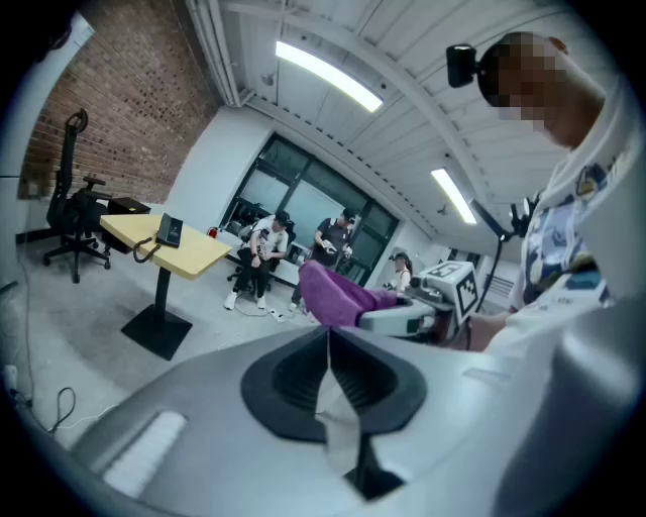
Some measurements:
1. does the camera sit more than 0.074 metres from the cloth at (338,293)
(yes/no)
Yes
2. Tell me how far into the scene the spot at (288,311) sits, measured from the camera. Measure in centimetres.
I'd say 196.9 centimetres.
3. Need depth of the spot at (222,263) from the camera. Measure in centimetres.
Depth: 224.7 centimetres.
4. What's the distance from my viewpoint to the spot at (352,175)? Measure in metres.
Looks like 2.825 metres.
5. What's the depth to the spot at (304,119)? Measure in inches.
Looks like 85.7 inches.
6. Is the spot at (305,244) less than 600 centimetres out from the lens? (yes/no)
Yes
